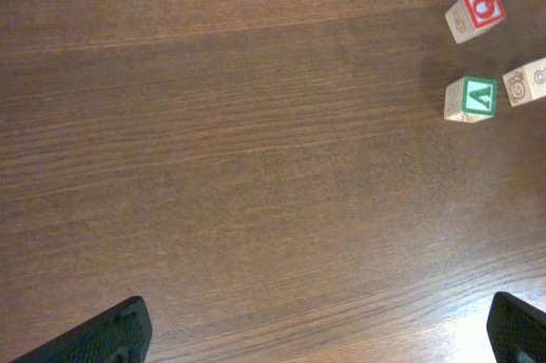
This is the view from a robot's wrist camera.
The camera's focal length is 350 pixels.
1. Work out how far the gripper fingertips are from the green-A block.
The green-A block is 258 mm away.
